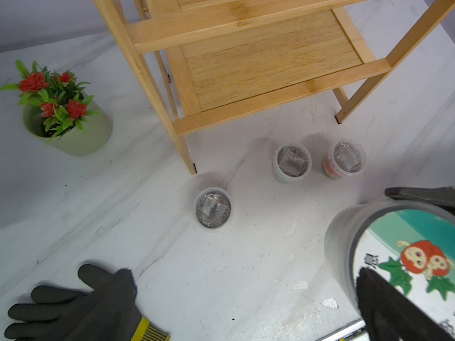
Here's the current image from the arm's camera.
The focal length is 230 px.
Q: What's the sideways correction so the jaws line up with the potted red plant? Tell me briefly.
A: 28.2 centimeters left to line up with the potted red plant.
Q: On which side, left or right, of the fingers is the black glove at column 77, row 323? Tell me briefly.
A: From what I can see, left.
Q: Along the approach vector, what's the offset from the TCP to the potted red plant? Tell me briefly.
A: About 27.1 centimeters.
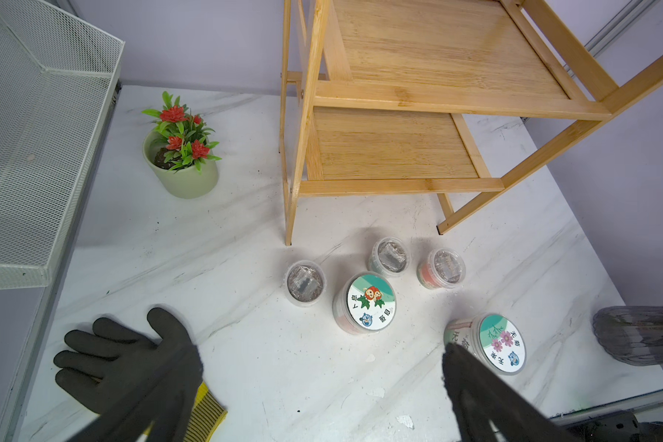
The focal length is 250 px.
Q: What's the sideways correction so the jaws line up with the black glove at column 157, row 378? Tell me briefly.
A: 4.9 centimeters left to line up with the black glove at column 157, row 378.
